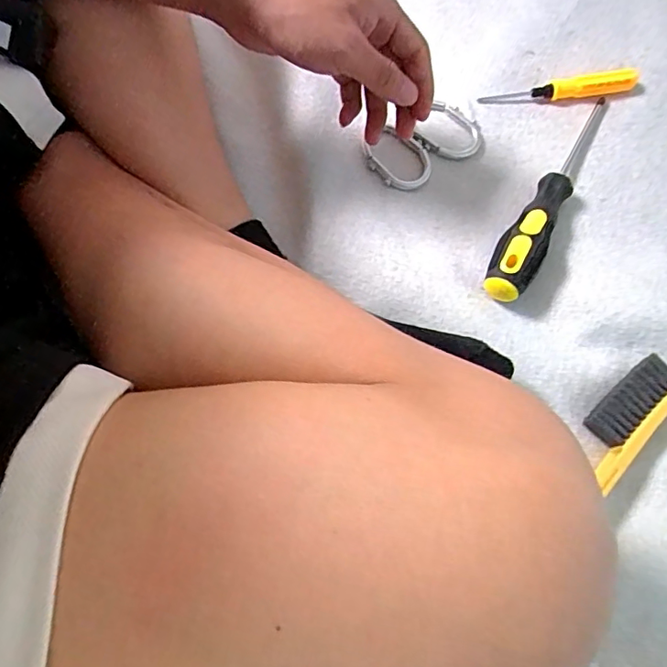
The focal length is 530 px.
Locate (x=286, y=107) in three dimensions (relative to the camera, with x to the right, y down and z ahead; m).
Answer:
(-0.037, -0.178, 0.418)

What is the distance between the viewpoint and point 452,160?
41.7cm

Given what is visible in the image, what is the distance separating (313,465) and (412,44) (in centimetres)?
29.2

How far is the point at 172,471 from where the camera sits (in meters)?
0.165

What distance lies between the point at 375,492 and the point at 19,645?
0.116 m

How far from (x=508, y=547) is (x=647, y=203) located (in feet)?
1.180

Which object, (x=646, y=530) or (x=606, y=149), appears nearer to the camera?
(x=646, y=530)

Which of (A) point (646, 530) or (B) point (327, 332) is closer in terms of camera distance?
(B) point (327, 332)

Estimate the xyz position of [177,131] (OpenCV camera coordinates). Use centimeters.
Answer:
(-10.8, -14.0, 36.7)

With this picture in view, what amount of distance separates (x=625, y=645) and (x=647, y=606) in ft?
0.083

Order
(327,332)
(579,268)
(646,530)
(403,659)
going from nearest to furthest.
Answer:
(403,659) → (327,332) → (646,530) → (579,268)

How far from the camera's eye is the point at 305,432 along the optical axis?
163 millimetres

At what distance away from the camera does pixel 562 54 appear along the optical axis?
45.8 centimetres

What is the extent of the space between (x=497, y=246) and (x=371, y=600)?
290 mm

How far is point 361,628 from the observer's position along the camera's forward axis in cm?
13.8

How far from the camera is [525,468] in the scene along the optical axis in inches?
6.05

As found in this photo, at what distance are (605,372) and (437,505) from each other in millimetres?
260

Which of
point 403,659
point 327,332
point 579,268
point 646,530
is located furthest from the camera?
point 579,268

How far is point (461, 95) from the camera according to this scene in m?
0.428

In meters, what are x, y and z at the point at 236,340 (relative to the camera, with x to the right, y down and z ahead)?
(-0.038, 0.003, 0.209)

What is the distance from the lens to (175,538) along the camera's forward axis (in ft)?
0.513

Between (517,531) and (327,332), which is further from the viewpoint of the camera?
(327,332)

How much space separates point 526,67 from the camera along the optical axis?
0.445 meters
